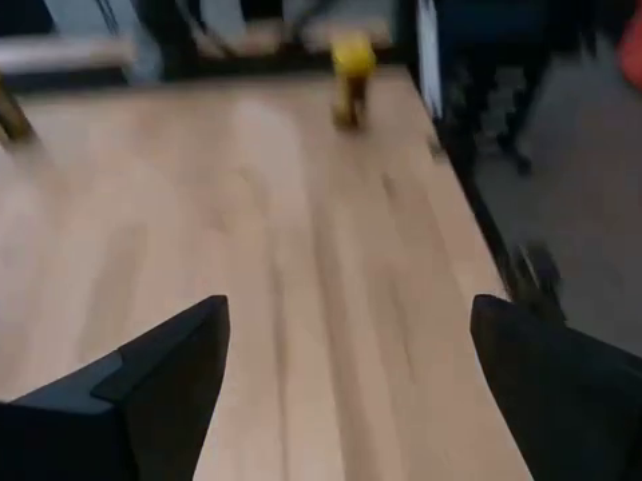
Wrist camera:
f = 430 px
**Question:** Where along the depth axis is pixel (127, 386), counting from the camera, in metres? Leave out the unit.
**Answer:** 0.061

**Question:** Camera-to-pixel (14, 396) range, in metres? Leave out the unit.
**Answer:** 0.363

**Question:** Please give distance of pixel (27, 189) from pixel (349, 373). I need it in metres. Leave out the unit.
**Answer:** 0.457

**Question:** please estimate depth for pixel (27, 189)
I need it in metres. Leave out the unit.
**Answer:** 0.527

